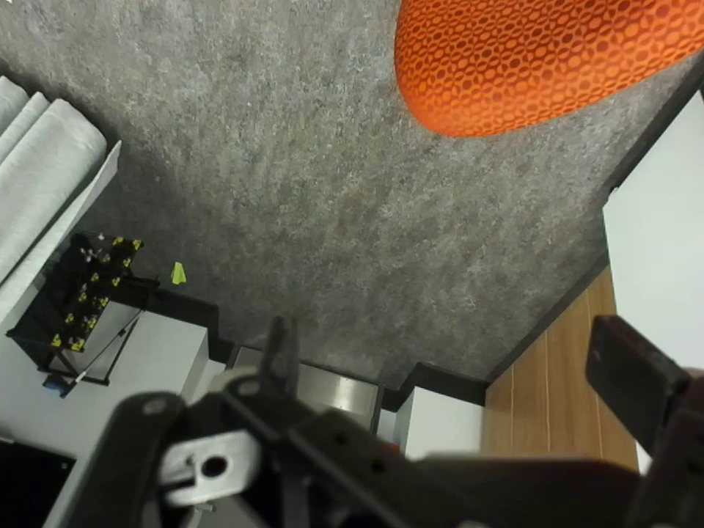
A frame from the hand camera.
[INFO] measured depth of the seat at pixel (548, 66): 63.1 centimeters
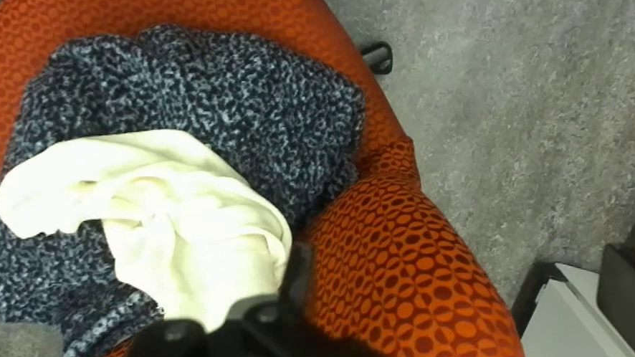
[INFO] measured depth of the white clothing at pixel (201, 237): 55.7 centimeters
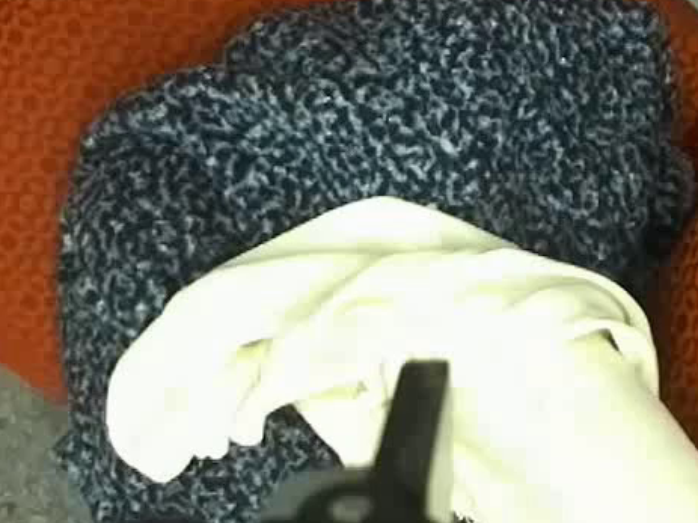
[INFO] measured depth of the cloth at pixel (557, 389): 58.7 centimeters
